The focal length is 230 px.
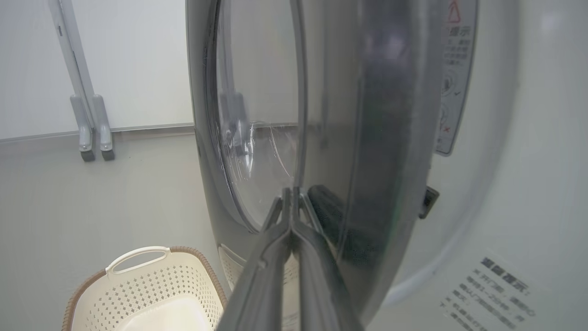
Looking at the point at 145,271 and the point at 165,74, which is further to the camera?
the point at 165,74

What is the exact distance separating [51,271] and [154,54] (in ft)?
3.025

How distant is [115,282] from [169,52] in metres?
1.019

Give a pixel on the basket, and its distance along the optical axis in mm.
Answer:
(151, 285), 444 mm

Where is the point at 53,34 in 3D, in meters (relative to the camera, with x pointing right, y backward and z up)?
(-0.926, -0.818, 0.499)

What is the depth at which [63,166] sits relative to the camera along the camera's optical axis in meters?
0.844

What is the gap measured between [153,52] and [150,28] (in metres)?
0.096

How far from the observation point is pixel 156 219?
0.713 metres

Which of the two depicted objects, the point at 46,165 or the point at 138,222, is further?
the point at 46,165

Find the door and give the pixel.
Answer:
(381, 138)

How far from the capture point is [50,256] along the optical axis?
21.06 inches

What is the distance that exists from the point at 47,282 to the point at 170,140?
2.682 ft

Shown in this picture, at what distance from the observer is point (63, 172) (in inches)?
31.96

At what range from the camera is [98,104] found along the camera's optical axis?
1.001 m

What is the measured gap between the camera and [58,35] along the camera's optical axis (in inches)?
32.54

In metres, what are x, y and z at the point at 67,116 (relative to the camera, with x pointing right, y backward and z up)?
(-1.000, -0.965, 0.213)

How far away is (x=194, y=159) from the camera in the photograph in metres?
1.081

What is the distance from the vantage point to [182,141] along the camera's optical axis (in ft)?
3.964
